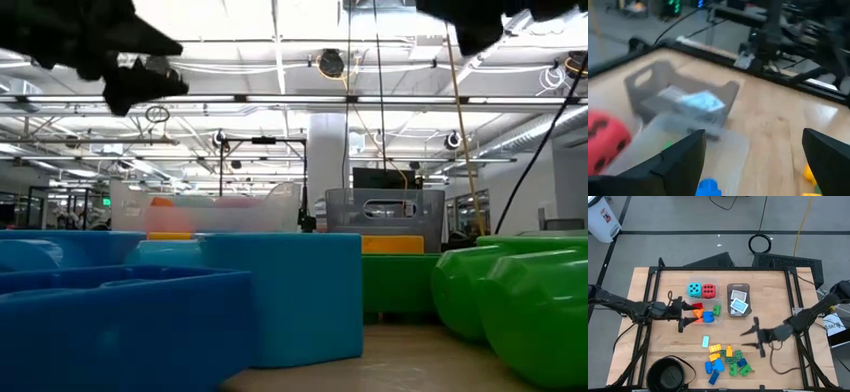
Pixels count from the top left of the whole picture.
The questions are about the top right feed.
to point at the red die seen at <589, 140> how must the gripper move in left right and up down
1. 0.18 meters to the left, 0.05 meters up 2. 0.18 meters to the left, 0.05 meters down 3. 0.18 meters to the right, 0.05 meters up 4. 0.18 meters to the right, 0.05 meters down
2
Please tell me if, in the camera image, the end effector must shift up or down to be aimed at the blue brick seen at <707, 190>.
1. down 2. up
1
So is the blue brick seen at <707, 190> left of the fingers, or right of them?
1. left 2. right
1
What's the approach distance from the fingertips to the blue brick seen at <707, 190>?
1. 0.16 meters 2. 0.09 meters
2
